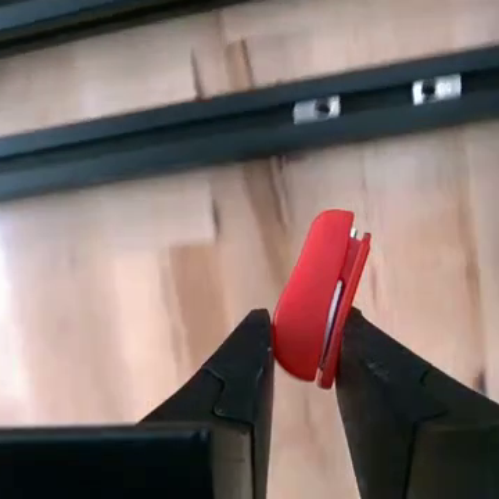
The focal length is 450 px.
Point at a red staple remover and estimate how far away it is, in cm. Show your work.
Pixel: (319, 297)
Edges: (296, 377), (341, 210)
Size in pixels = √((341 − 296)² + (377 − 210)²) = 173 px
Physical size ≈ 4.0 cm
Distance from the camera = focal length × physical size / size in pixels = 450 × 4.0 / 173 = 10.4 cm
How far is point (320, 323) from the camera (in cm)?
9.7
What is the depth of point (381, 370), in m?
0.073
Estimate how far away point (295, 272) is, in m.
0.102
